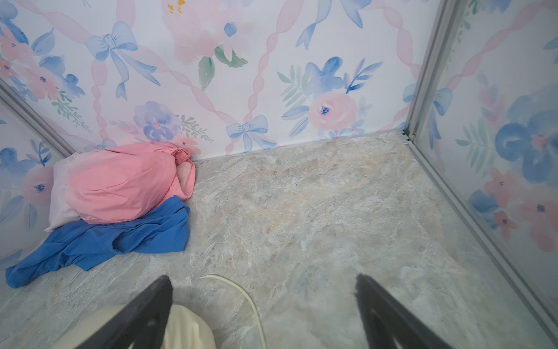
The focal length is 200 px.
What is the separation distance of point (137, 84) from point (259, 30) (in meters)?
0.386

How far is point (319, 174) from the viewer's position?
0.539 meters

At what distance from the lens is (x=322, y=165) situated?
1.838 ft

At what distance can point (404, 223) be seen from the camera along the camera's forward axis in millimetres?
400

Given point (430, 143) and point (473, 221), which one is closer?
point (473, 221)

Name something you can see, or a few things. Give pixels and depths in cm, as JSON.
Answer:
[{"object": "cloth", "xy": [187, 329], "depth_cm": 30.6}]

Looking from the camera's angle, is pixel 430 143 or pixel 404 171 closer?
pixel 404 171

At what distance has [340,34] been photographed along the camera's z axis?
1.552 feet

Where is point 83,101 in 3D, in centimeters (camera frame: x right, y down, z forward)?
(-57.6, -21.5, 61.9)

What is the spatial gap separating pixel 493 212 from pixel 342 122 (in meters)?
0.385

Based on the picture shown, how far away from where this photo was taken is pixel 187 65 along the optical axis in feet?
1.769

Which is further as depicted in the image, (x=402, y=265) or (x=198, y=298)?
(x=198, y=298)

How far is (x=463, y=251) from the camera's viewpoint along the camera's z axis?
1.132 feet

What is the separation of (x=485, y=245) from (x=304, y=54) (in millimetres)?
527

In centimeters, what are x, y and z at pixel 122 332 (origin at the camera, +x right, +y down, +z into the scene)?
(-4.6, 4.8, 6.2)

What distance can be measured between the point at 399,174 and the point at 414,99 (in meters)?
0.227

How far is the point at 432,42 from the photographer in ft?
1.510

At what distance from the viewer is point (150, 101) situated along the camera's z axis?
0.609m
